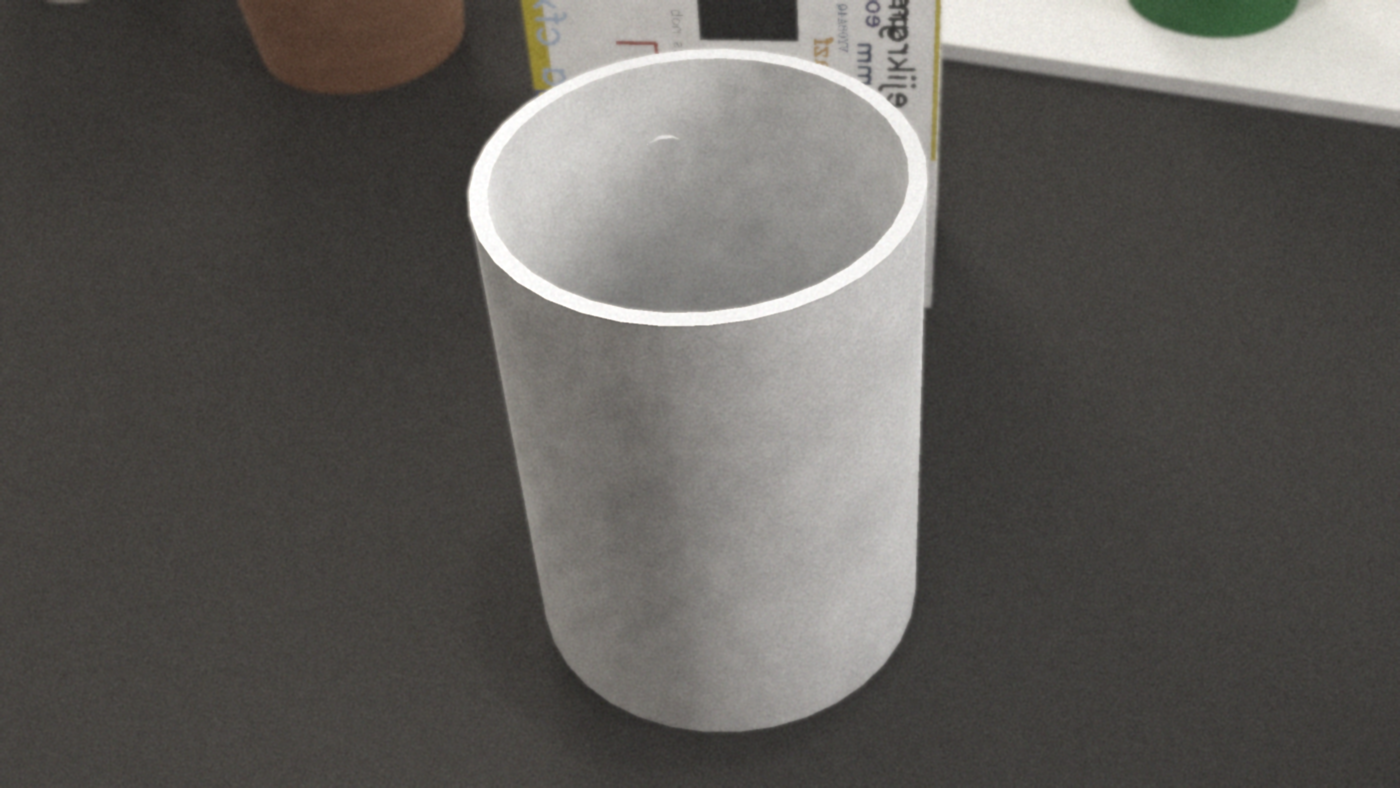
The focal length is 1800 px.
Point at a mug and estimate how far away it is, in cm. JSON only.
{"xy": [722, 428], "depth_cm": 29.5}
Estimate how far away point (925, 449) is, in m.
0.41
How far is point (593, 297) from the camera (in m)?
0.36
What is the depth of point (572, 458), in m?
0.31
